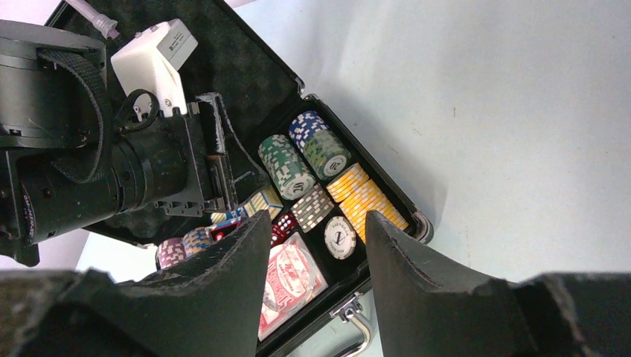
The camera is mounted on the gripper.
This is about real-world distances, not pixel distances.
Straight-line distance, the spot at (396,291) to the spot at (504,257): 7.9 inches.
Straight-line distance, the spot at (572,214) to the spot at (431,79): 6.9 inches.
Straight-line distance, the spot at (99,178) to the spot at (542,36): 14.5 inches.
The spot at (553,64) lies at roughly 10.7 inches from the camera.
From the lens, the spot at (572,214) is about 9.1 inches away.
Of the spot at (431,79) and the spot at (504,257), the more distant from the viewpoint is the spot at (431,79).
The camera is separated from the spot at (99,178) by 7.7 inches.
